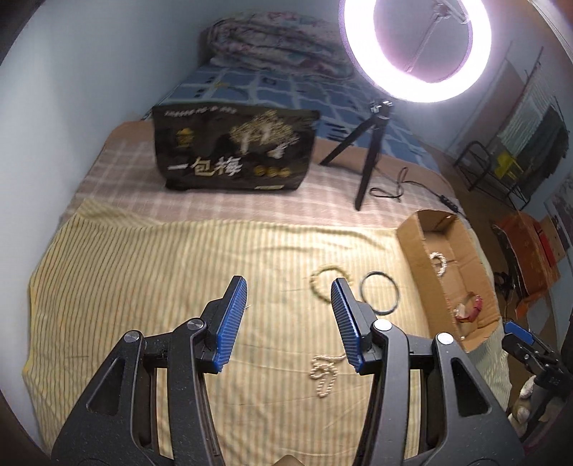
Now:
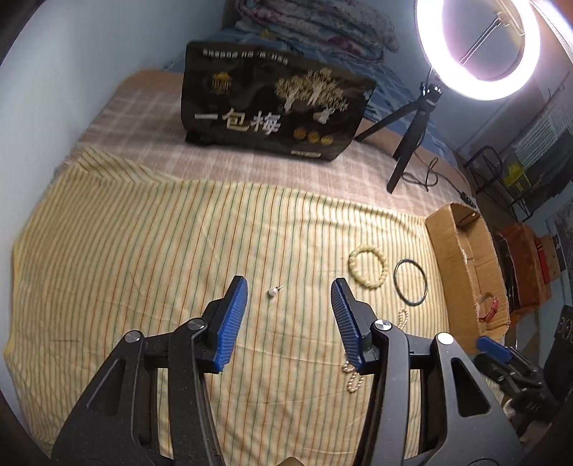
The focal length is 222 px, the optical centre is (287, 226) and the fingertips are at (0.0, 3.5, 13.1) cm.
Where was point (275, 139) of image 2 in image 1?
[240, 178]
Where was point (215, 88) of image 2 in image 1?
[181, 142]
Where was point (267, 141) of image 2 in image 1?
[234, 181]
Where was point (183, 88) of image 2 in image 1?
[156, 144]
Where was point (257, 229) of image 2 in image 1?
[227, 258]
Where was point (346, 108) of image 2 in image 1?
[297, 141]
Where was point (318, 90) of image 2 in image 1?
[268, 130]
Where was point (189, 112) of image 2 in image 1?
[165, 163]
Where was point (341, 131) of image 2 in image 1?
[297, 162]
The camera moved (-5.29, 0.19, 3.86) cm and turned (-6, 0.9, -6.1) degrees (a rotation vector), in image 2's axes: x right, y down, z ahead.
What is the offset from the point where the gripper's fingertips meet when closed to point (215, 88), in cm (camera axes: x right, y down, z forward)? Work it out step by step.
Same point in image 1: (181, 142)
Lens distortion: too large to triangulate
Depth by eye ~ 21.1 cm
Right of the camera ~ -8.3 cm
Down from the camera ~ -16.0 cm
From the fingertips = (right, down, depth) - fingertips = (-8.3, -16.0, 21.1) - (0.0, 3.5, 13.1) = (-8.3, -19.5, 8.0) cm
Is that point where the fingertips would close? no
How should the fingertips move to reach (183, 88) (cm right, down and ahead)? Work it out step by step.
Same point in image 1: (156, 144)
Lens distortion: too large to triangulate
Depth by eye ~ 20.0 cm
Right of the camera ~ -12.0 cm
Down from the camera ~ -16.0 cm
From the fingertips = (right, down, depth) - fingertips = (-12.0, -16.0, 20.0) - (0.0, 3.5, 13.1) = (-12.0, -19.5, 6.9) cm
Is that point where the fingertips would close? no
